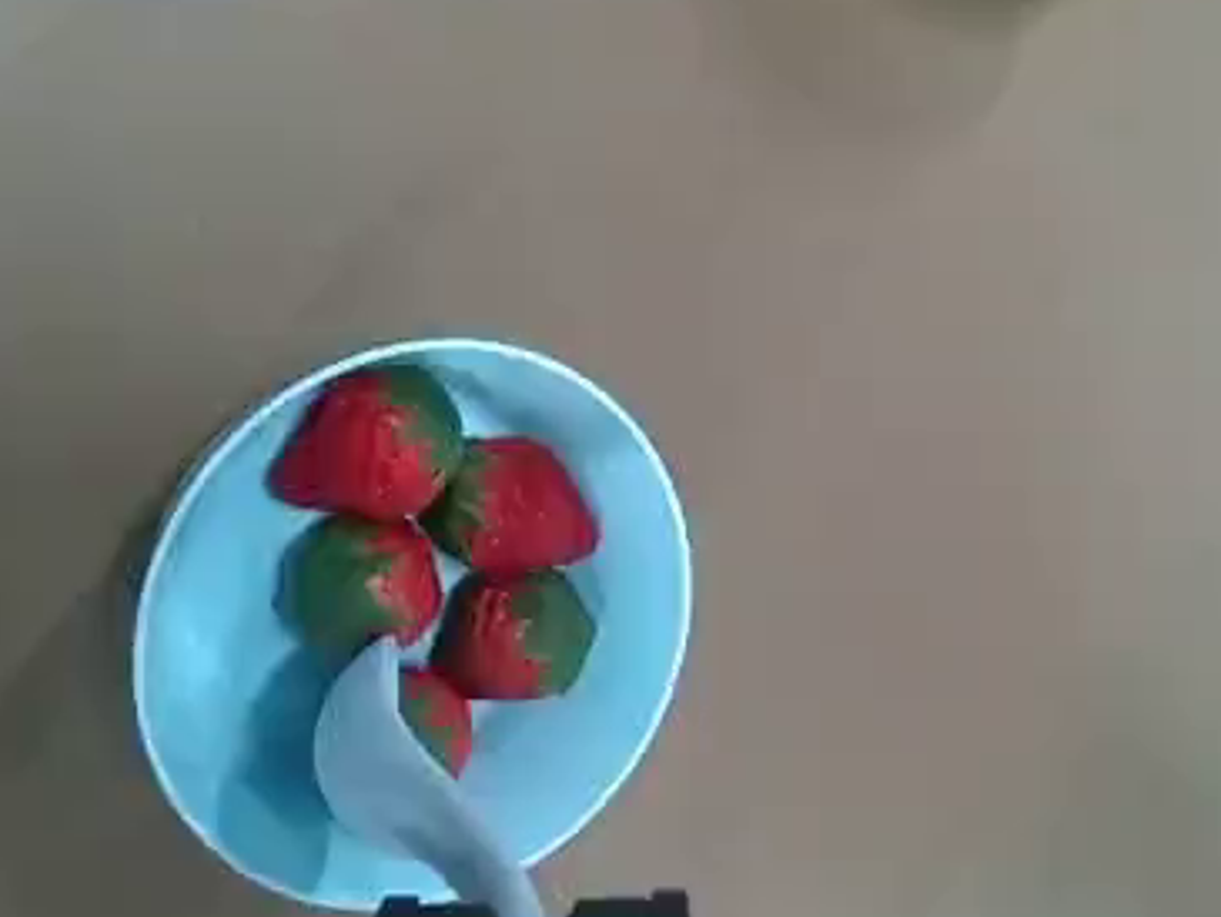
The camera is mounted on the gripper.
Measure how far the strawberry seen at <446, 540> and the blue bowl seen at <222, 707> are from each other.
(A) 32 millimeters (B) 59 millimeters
(B)
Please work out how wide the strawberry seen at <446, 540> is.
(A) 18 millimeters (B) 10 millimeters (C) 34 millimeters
(C)
